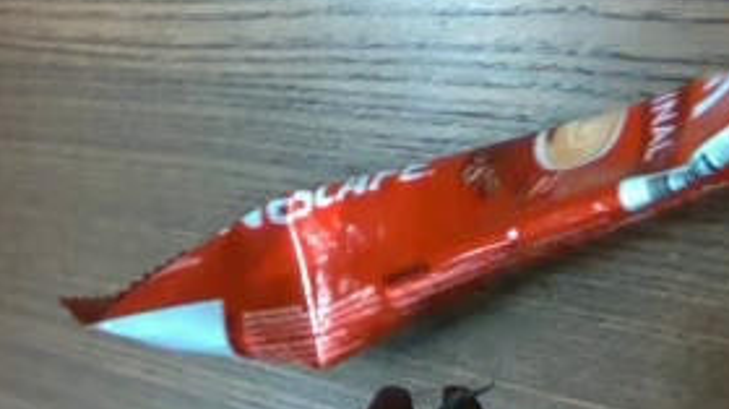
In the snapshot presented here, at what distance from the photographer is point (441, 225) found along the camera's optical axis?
0.129 m

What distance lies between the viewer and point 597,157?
0.373 feet

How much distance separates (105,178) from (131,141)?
13 millimetres

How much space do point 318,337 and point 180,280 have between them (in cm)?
2.9

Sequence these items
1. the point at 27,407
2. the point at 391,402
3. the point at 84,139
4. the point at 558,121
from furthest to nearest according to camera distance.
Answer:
the point at 27,407 → the point at 84,139 → the point at 558,121 → the point at 391,402

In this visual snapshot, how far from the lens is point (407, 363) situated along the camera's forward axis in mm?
155

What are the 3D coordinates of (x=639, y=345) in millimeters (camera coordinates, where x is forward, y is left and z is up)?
(129, -42, -21)

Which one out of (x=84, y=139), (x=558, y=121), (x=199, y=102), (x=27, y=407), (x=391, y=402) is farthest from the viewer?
(x=27, y=407)

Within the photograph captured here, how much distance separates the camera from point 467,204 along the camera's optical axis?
0.127 metres

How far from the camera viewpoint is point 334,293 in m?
0.139

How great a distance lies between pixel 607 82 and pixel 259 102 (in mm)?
71

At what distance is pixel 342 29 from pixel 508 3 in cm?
3.4

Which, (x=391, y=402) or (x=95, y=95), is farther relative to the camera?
(x=95, y=95)

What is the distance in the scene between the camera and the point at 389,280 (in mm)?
134

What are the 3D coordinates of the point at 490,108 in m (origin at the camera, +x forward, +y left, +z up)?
(0.138, -0.021, 0.016)

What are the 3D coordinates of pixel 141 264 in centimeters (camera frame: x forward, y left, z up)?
(19.3, 4.9, -1.3)

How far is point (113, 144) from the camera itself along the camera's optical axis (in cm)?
19.3

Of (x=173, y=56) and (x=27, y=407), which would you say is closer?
(x=173, y=56)

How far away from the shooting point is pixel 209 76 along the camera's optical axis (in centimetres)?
17.4

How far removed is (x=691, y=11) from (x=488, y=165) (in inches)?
1.47

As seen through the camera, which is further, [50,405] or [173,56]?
[50,405]

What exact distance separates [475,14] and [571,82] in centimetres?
2.0

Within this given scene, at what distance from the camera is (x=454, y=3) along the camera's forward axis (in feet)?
0.457
